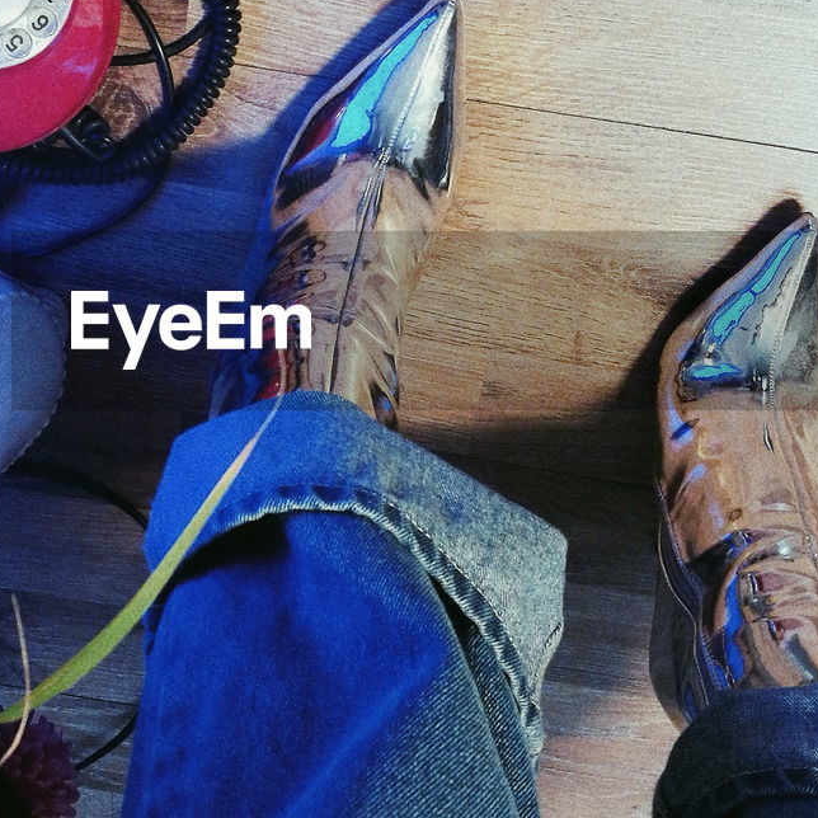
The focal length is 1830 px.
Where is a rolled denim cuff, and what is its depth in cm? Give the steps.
Pixel: (388, 498)
Endpoints: (186, 432), (563, 598)
Size in the image = √((563 - 186)² + (598 - 432)²) = 412 px
True size ≈ 15.9 cm
Depth = focal length × true size / size in the image = 1830 × 15.9 / 412 = 70.6 cm
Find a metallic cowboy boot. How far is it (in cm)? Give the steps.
Pixel: (748, 496)
Endpoints: (748, 686), (788, 227)
Size in the image = √((788 - 748)² + (686 - 227)²) = 461 px
True size ≈ 22.2 cm
Depth = focal length × true size / size in the image = 1830 × 22.2 / 461 = 88.1 cm
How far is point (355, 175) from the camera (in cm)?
88.3
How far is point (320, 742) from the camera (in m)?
0.63
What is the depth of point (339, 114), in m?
0.89
